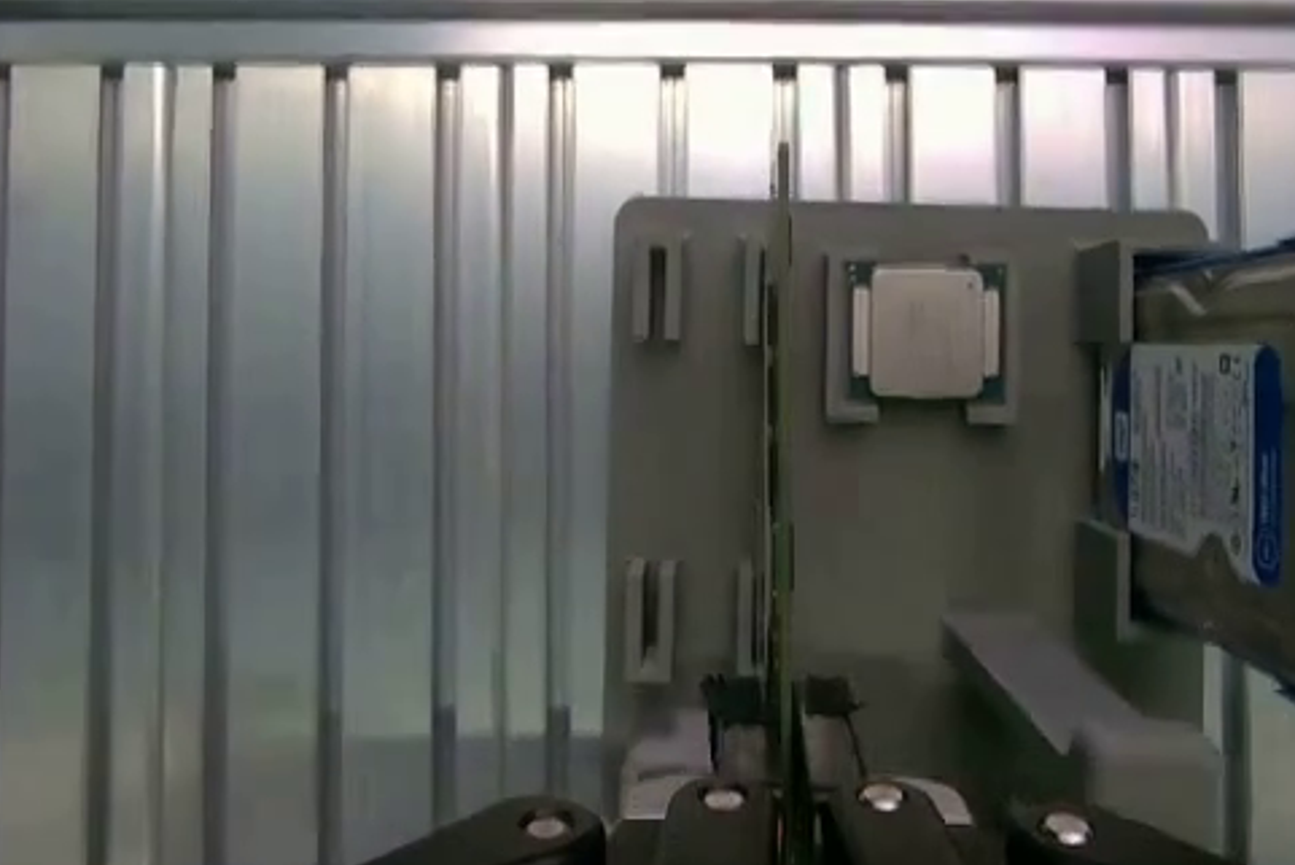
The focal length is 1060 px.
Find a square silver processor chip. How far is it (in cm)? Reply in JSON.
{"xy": [924, 330], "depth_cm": 35.1}
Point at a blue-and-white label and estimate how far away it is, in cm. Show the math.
Position in the image: (1229, 464)
Opposite edges: (1199, 343), (1199, 551)
Size in pixels = 551 - 343 = 208 px
True size ~ 5.6 cm
Distance from the camera = focal length * true size / size in pixels = 1060 * 5.6 / 208 = 28.5 cm
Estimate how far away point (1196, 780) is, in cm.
22.6
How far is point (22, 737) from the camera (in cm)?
36.0
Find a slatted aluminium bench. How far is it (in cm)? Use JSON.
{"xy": [273, 464], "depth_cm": 36.8}
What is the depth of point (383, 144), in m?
0.373
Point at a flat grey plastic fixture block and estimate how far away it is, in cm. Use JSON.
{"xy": [698, 464], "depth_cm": 36.2}
